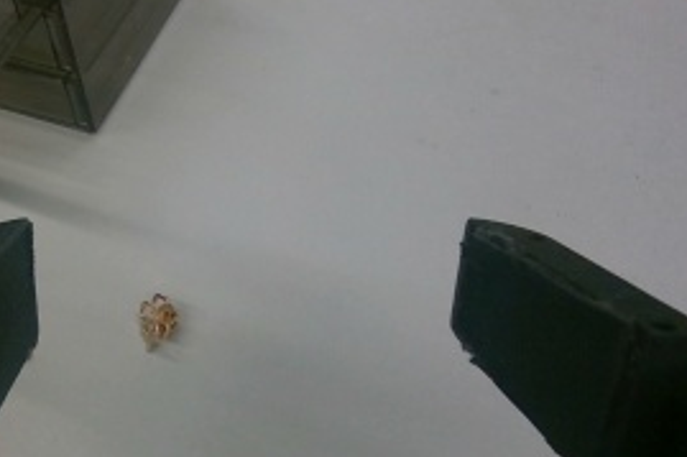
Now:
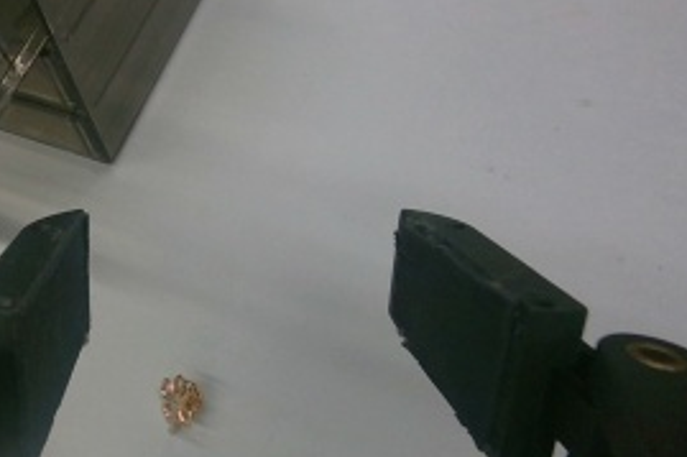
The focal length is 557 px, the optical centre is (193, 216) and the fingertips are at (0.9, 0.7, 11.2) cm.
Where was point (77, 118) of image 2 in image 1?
[70, 81]
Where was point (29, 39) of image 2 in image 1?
out of view
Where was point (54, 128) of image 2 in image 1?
[44, 96]
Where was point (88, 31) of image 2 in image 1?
out of view
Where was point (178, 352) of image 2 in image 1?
[156, 281]
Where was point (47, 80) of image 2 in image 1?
[45, 42]
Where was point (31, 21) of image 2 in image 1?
out of view
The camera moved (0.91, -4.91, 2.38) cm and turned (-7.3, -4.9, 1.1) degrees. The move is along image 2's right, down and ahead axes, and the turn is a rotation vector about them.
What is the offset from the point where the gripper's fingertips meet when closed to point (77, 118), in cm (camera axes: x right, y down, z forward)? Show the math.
Match in image 1: (70, 81)
Lens distortion: small
With the camera's turn undone = (70, 81) rotated by (7.3, 4.9, -1.1) degrees = (112, 8)
Shift in y = 8 - 118 = -110 px
Pixels from centre = 8 - 216 = -208 px
Depth = (focal length * move down - pixels from centre * move ahead) / shift = (557 * (-4.91) - (-208) * 2.38) / (-110) = (-2734.87 - (-495.04)) / (-110) = -2239.83 / (-110) = 20.4 cm
Right of the camera = (x - centre x) * depth / focal length = (77 - 193) * 20.4 / 557 = -4.2 cm
Down from the camera = (y - centre y) * depth / focal length = (118 - 216) * 20.4 / 557 = -3.6 cm
Offset = (right, down, depth) - fingertips = (-4.2, -3.6, 20.4) - (0.9, 0.7, 11.2) = (-5.1, -4.3, 9.2) cm
Would closing now pinch that exact spot? no
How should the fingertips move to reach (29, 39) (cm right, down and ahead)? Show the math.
Match in image 1: out of view, so can't triangulate
Depth ~ 16.5 cm
Right of the camera = (x - centre x) * depth / focal length = (29 - 193) * 16.5 / 557 = -4.9 cm
Down from the camera = (y - centre y) * depth / focal length = (39 - 216) * 16.5 / 557 = -5.2 cm
Offset = (right, down, depth) - fingertips = (-4.9, -5.2, 16.5) - (0.9, 0.7, 11.2) = (-5.8, -5.9, 5.3) cm
Would closing now pinch that exact spot? no
